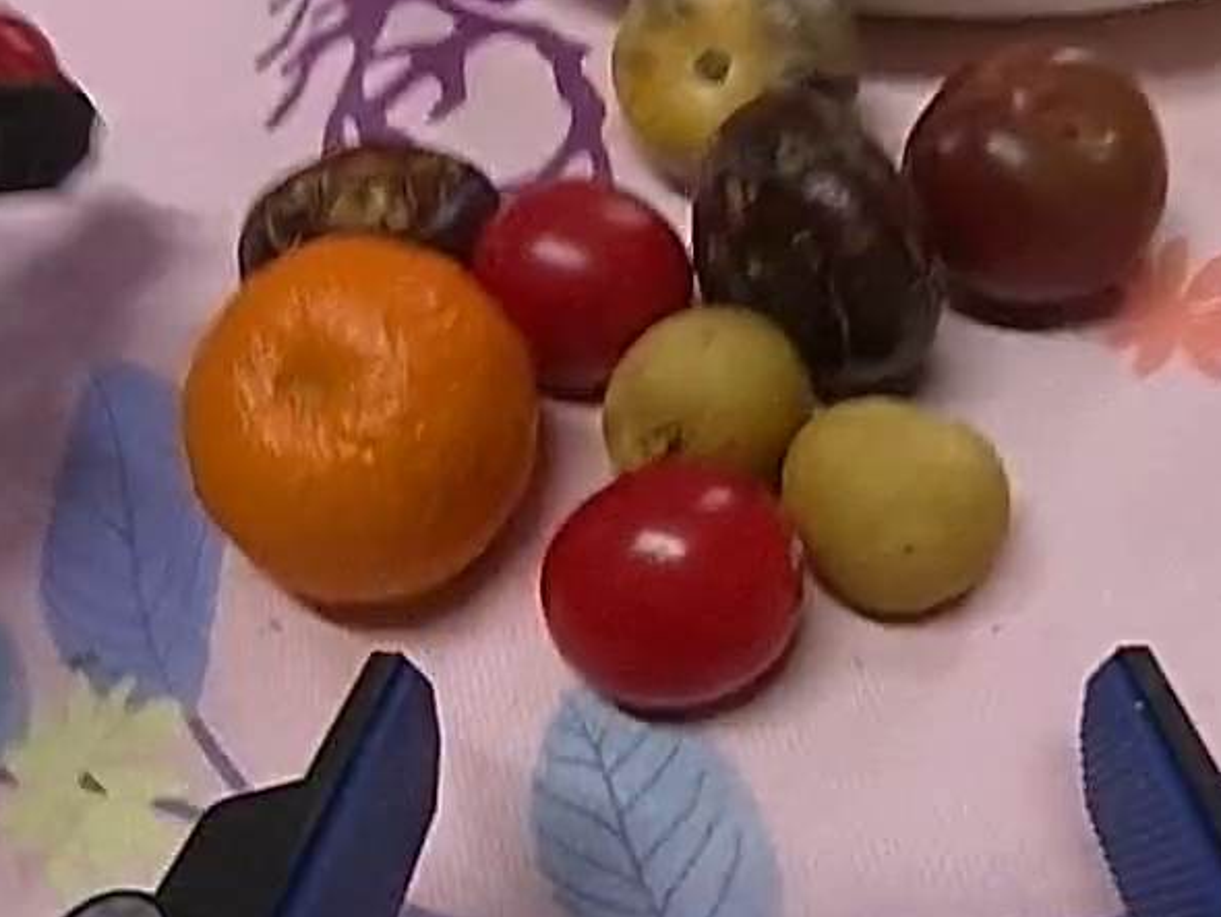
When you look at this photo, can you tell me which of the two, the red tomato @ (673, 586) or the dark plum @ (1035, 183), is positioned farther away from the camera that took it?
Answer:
That's the dark plum.
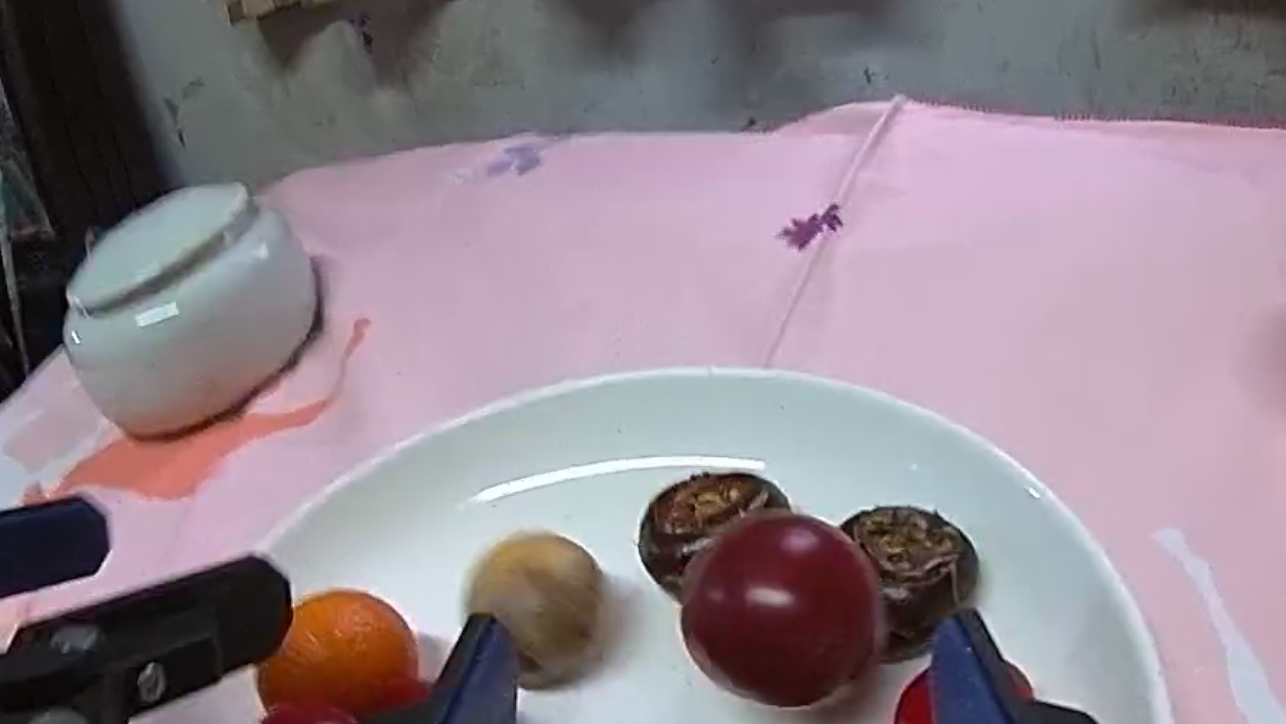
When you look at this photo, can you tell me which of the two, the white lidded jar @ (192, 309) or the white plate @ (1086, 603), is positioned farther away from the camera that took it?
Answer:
That's the white lidded jar.
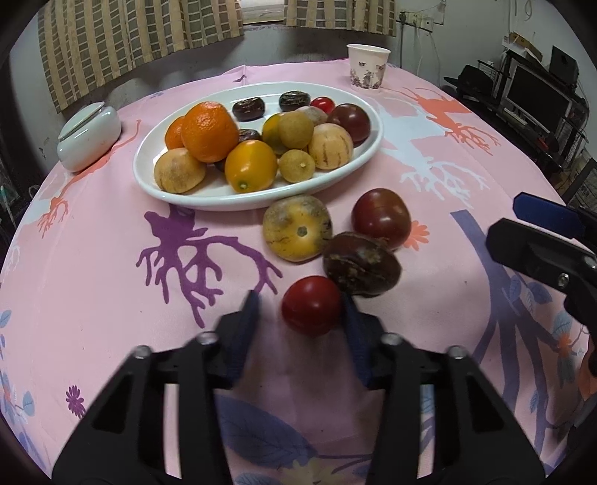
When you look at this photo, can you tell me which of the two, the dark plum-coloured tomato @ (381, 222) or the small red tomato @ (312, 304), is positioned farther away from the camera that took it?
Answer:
That's the dark plum-coloured tomato.
